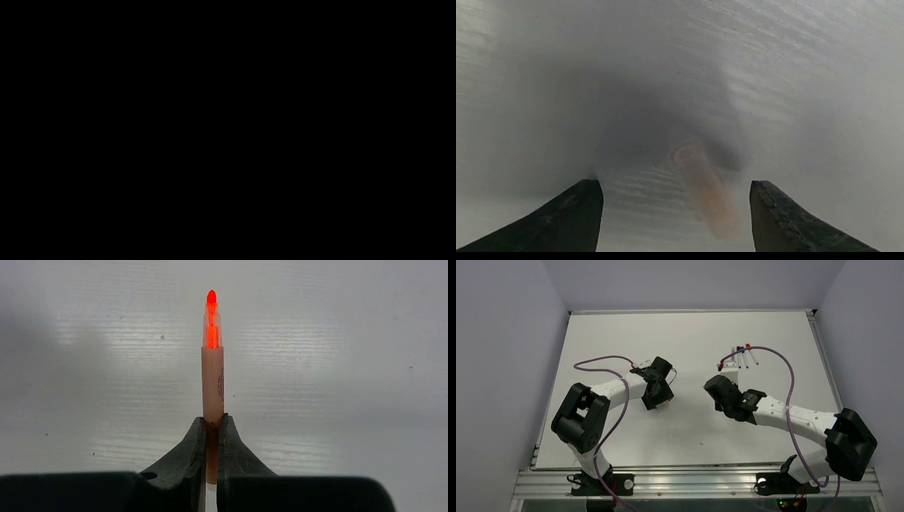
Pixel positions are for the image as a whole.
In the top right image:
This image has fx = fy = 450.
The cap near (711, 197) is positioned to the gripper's right.
